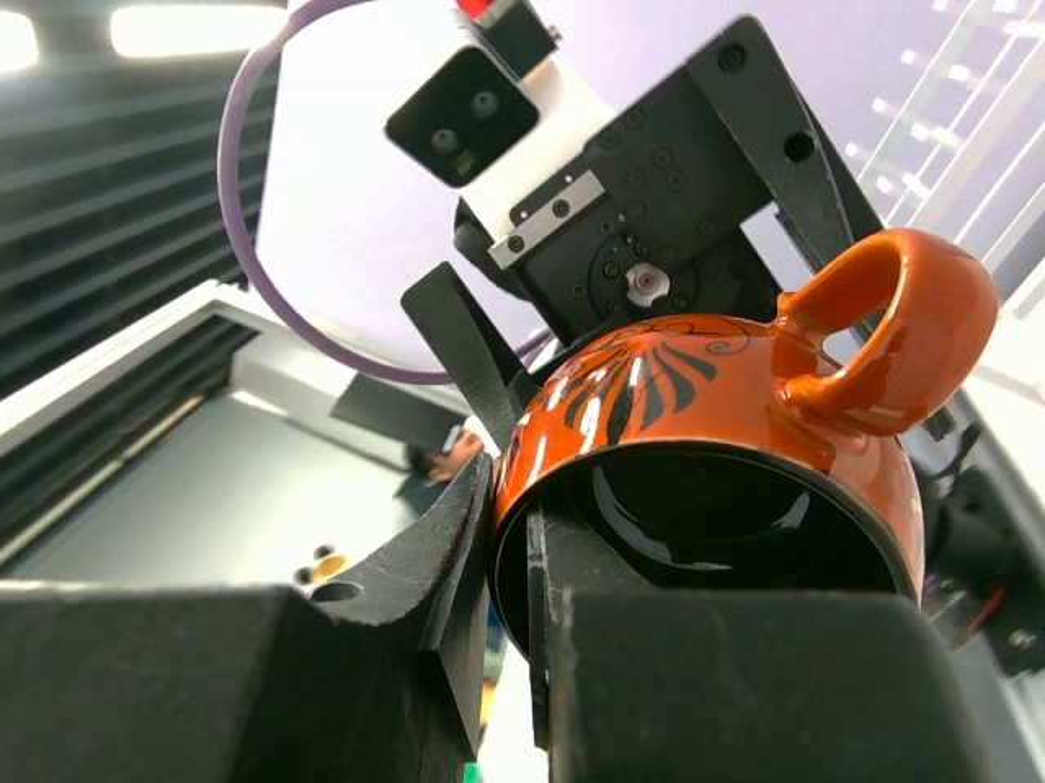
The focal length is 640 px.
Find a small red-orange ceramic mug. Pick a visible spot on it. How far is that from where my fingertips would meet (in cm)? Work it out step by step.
Where the fingertips would meet: at (512, 467), depth: about 14.9 cm
Small red-orange ceramic mug: at (658, 449), depth: about 9.8 cm
Forward = object depth - fingertip depth = 9.8 - 14.9 = -5.1 cm
Right of the fingertips: about 2.4 cm
Down from the fingertips: about -0.9 cm
Total distance = sqrt(forward^2 + right^2 + down^2) = sqrt((-5.1)^2 + 2.4^2 + (-0.9)^2) = 5.7 cm
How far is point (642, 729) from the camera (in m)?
0.029
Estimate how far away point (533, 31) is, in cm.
19.8
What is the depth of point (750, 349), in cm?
11.1
